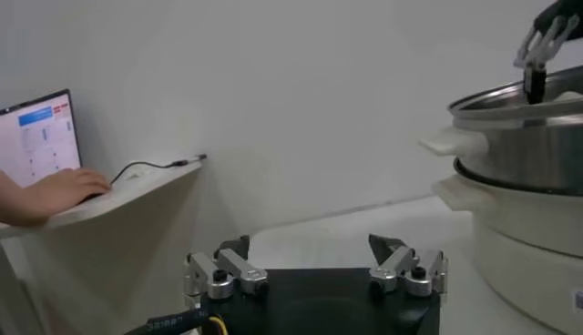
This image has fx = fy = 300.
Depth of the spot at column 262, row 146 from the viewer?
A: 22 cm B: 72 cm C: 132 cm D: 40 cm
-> B
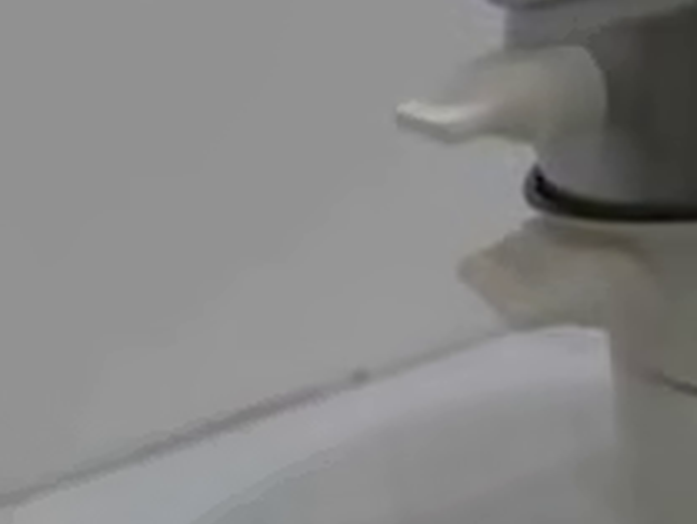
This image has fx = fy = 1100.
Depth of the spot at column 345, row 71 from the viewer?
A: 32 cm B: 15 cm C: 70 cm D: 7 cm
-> C
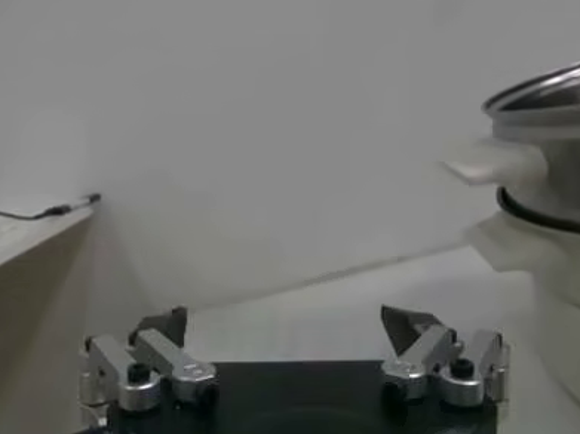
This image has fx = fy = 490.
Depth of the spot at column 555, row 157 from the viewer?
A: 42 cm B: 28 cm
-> B
